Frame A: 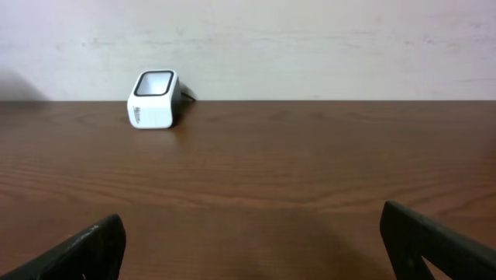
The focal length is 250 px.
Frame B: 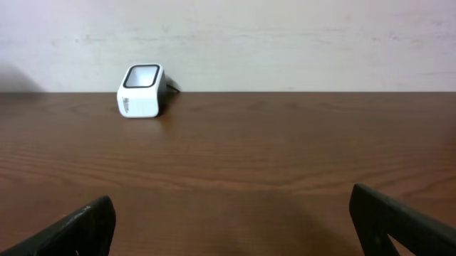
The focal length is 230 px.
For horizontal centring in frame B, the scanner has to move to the right.
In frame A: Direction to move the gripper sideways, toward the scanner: left.
